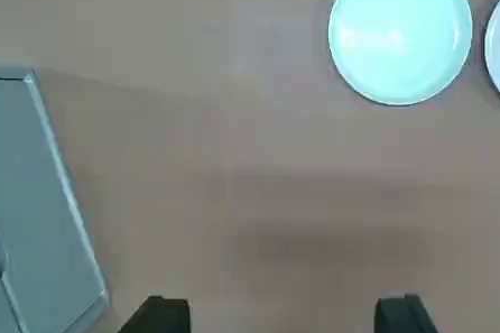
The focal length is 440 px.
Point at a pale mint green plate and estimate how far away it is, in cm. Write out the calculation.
Pixel: (400, 18)
Edges: (329, 30), (471, 30)
Span in pixels = 471 − 329 = 142 px
Actual span ≈ 18.6 cm
Distance from the camera = focal length × actual span / span in pixels = 440 × 18.6 / 142 = 57.6 cm
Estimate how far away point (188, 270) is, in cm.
63.0
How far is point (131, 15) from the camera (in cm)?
57.1
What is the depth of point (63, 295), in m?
0.541
